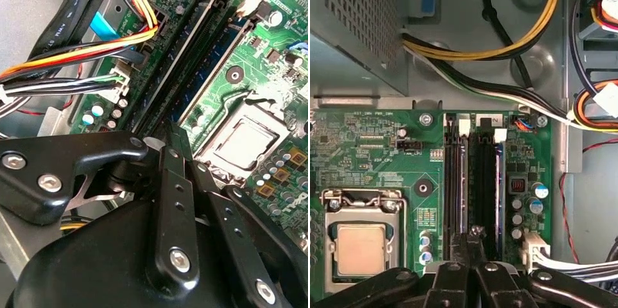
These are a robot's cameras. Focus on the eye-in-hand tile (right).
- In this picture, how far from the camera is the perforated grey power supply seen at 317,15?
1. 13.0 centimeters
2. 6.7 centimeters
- 2
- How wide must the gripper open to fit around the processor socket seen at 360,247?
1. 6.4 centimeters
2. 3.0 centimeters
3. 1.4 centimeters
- 2
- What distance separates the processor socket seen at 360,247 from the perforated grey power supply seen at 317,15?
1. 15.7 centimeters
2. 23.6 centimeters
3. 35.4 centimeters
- 1
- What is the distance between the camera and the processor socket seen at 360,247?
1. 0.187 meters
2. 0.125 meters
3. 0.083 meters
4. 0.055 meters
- 1
